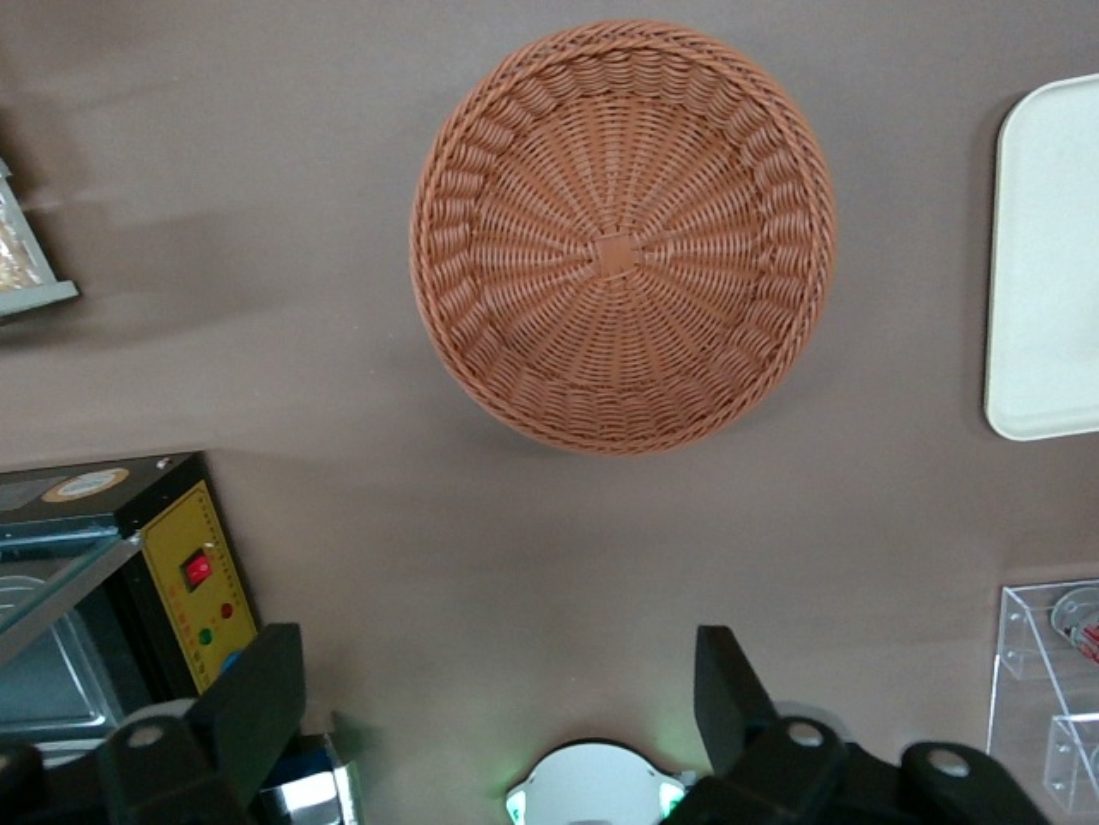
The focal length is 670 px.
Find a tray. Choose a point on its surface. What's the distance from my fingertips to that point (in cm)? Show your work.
Where the fingertips would meet: pixel (504, 635), depth ≈ 16.3 cm
Tray: pixel (1048, 258), depth ≈ 49.5 cm
Forward = object depth - fingertip depth = 49.5 - 16.3 = 33.2 cm
Right of the fingertips ≈ 38.2 cm
Down from the fingertips ≈ -17.4 cm
Straight-line distance = √(forward² + right² + down²) = √(33.2² + 38.2² + (-17.4)²) = 53.5 cm
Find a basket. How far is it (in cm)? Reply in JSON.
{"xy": [622, 238], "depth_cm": 49.6}
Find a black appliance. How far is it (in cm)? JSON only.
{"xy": [103, 585], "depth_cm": 47.8}
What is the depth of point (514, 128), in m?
0.46
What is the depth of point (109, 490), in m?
0.52
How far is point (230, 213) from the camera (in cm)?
51.7
